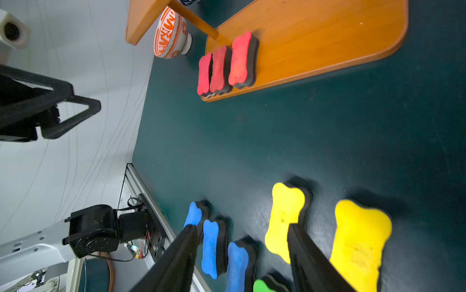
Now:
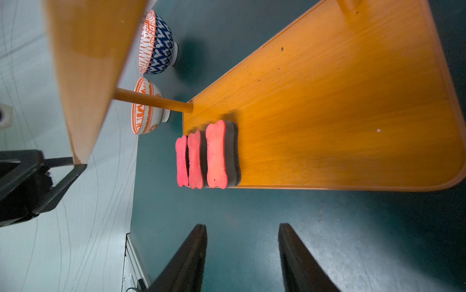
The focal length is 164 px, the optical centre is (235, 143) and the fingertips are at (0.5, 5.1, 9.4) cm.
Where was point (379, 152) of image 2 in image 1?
[358, 38]
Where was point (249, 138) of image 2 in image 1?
[268, 48]
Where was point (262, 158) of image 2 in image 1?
[275, 60]
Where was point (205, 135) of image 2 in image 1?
[231, 46]
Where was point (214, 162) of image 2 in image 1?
[237, 65]
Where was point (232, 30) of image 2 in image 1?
out of view
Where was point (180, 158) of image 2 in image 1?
[203, 72]
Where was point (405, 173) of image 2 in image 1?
[369, 48]
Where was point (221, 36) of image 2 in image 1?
out of view
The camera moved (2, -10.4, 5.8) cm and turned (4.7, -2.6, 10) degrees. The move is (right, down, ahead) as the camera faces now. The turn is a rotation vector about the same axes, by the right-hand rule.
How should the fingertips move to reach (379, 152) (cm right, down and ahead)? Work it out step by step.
In image 1: (358, 38)
Lens distortion: small, but non-square pixels can throw off triangulation
Depth ≈ 10.0 cm
Right of the camera = (x - centre x) * depth / focal length = (379 - 235) * 10.0 / 164 = 8.8 cm
Down from the camera = (y - centre y) * depth / focal length = (152 - 143) * 10.0 / 164 = 0.5 cm
From the fingertips = (right, down, depth) - fingertips = (8.8, 0.5, 10.0) - (0.5, 5.1, 9.4) = (8.3, -4.6, 0.6) cm
Between the fingers? no
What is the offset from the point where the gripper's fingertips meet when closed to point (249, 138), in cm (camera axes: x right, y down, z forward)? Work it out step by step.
In image 1: (268, 48)
Lens distortion: small, but non-square pixels can throw off triangulation
Depth ≈ 17.5 cm
Right of the camera = (x - centre x) * depth / focal length = (249 - 235) * 17.5 / 164 = 1.5 cm
Down from the camera = (y - centre y) * depth / focal length = (138 - 143) * 17.5 / 164 = -0.5 cm
From the fingertips = (right, down, depth) - fingertips = (1.5, -0.5, 17.5) - (0.5, 5.1, 9.4) = (1.0, -5.6, 8.1) cm
Between the fingers? no
